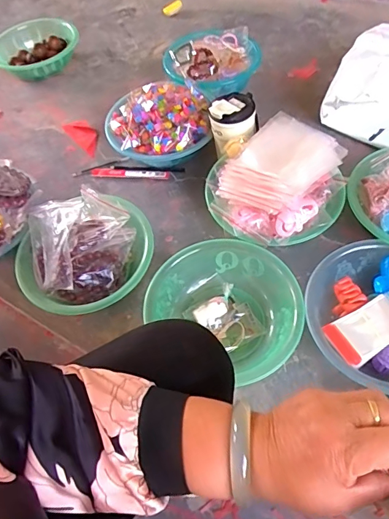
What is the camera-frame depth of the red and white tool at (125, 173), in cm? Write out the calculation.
Opposite edges: (90, 172), (171, 175)
Real size across the line of sight ≈ 17.4 cm
Size in pixels = √((171 - 90)² + (175 - 172)²) = 81 px
Focal length ≈ 420 px
Depth = focal length · real size / size in pixels = 420 · 17.4 / 81 = 90.2 cm
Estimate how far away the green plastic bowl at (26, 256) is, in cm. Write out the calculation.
Opposite edges: (15, 256), (153, 256)
Real size across the line of sight ≈ 24.4 cm
Size in pixels = 153 - 15 = 138 px
Depth = focal length · real size / size in pixels = 420 · 24.4 / 138 = 74.3 cm
